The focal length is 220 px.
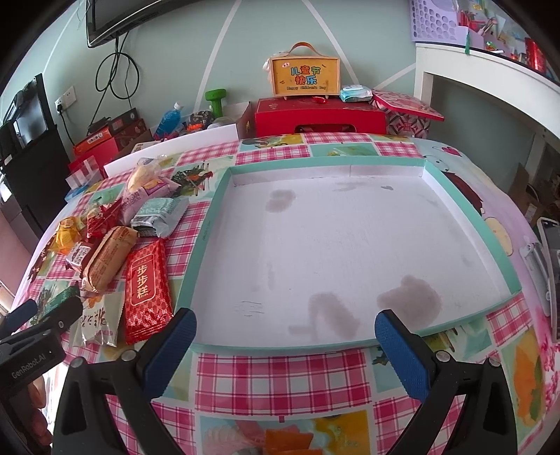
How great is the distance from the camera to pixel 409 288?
0.159 meters

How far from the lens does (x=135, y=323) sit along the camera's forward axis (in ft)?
0.507

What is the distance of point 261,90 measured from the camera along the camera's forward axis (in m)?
0.588

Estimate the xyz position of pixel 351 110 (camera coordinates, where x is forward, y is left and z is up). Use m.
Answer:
(0.436, -0.167, 0.337)

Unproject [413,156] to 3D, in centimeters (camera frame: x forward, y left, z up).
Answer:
(31.9, -23.9, 16.6)

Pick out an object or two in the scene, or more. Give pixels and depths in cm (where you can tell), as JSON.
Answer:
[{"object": "orange carry box", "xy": [304, 75], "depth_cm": 48.0}, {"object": "teal-rimmed white tray", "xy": [207, 238], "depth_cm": 20.3}, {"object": "red packet", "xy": [145, 280], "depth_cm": 18.4}, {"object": "phone", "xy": [551, 266]}]

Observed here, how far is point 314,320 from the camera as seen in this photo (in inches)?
6.07

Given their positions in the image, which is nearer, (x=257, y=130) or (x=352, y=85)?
(x=257, y=130)

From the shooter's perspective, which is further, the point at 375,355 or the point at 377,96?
the point at 377,96

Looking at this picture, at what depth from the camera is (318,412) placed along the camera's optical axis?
11.1cm

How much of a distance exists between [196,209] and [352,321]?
232 millimetres

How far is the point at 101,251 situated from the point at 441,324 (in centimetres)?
34.1

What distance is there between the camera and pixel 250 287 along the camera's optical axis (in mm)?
180

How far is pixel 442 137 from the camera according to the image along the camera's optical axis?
0.660 m

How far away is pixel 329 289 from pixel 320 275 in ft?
0.050

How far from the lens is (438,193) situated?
0.778ft

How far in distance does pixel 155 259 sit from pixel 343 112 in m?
0.505

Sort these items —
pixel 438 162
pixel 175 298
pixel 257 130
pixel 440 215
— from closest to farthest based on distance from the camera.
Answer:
1. pixel 175 298
2. pixel 440 215
3. pixel 438 162
4. pixel 257 130
